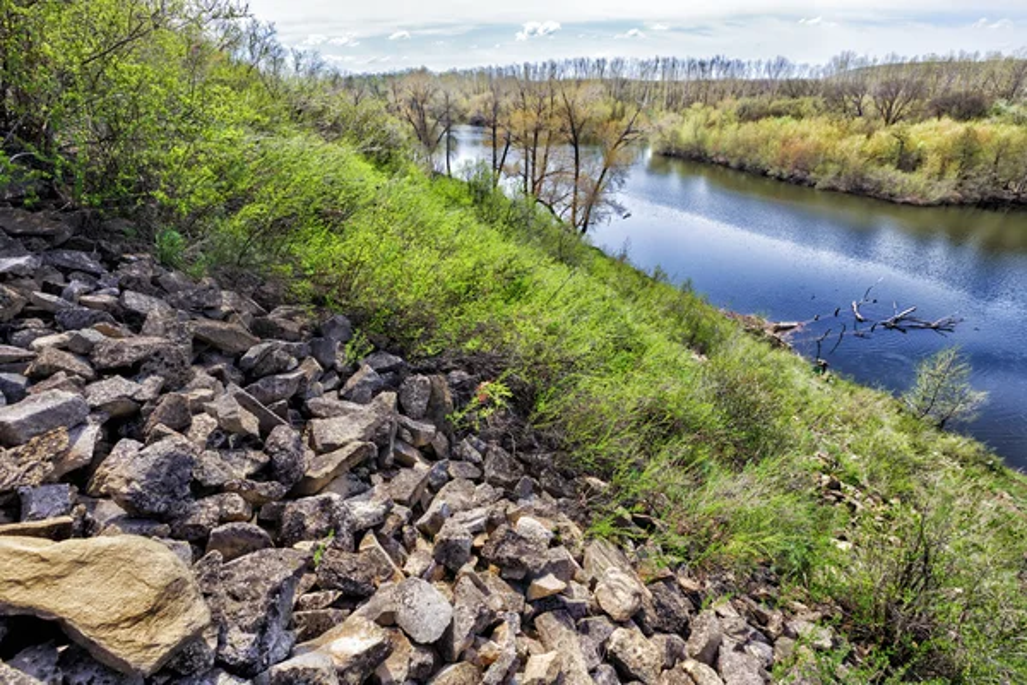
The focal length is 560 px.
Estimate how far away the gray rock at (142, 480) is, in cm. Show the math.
Opposite edges: (100, 482), (191, 482)
Actual size ≈ 30.2 cm
Size in pixels = 191 − 100 = 91 px
Depth = focal length × actual size / size in pixels = 560 × 30.2 / 91 = 185.8 cm
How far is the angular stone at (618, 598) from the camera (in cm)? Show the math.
Opposite edges: (598, 577), (638, 612)
Actual size ≈ 24.1 cm
Size in pixels = √((638 − 598)² + (612 − 577)²) = 53 px
Depth = focal length × actual size / size in pixels = 560 × 24.1 / 53 = 254.6 cm
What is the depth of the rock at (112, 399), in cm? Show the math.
Opposite edges: (84, 388), (139, 388)
Actual size ≈ 20.5 cm
Size in pixels = 139 − 84 = 55 px
Depth = focal length × actual size / size in pixels = 560 × 20.5 / 55 = 208.7 cm
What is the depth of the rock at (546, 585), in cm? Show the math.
Opposite edges: (527, 598), (567, 584)
Actual size ≈ 18.0 cm
Size in pixels = √((567 − 527)² + (598 − 584)²) = 42 px
Depth = focal length × actual size / size in pixels = 560 × 18.0 / 42 = 240.0 cm
